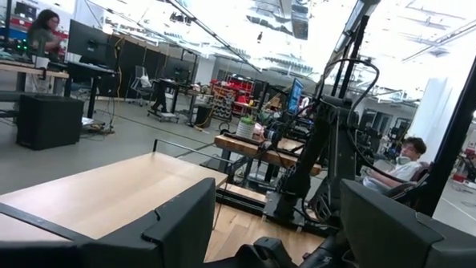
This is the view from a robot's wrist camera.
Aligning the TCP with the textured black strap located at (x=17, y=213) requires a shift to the left.
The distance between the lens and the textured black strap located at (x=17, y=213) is 30.1 centimetres.
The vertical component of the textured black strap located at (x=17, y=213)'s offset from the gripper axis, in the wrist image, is 12.1 centimetres down.
